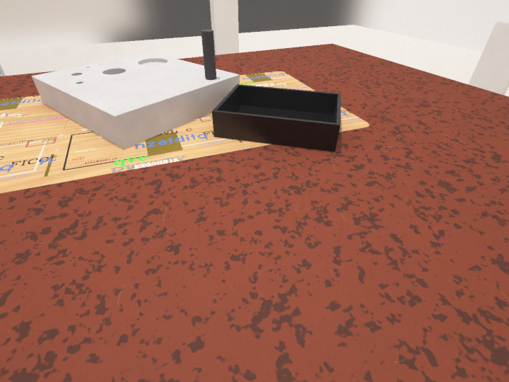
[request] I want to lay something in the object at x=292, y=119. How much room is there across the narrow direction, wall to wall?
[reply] About 3.5in.
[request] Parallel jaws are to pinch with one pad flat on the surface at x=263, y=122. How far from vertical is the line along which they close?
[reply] About 90°.
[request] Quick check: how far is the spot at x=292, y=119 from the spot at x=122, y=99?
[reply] About 7.5in.
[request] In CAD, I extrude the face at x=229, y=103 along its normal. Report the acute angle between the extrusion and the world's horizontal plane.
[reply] About 1°.
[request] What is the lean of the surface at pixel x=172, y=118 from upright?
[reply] About 0°.
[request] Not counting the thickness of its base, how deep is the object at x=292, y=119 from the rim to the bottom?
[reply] About 1.1in.
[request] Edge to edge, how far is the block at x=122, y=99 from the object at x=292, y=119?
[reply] About 0.5in.
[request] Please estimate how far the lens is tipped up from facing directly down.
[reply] About 53°.
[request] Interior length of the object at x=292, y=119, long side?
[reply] About 5.1in.
